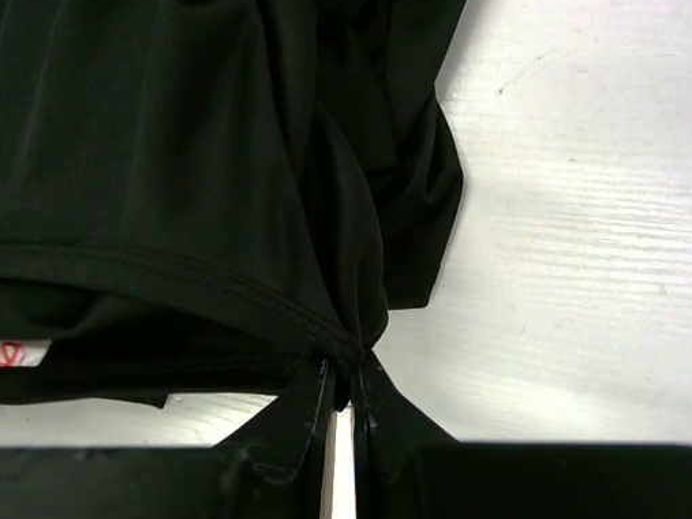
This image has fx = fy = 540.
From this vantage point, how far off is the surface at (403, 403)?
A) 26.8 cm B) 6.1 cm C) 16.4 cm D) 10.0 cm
D
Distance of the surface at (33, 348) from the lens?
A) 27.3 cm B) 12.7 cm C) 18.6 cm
C
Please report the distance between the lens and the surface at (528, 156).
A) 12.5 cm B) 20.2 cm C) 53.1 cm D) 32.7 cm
B
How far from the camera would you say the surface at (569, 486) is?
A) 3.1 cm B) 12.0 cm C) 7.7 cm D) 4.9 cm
A
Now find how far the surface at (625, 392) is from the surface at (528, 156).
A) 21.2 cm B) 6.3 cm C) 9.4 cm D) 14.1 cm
C
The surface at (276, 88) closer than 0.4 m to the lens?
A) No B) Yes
B
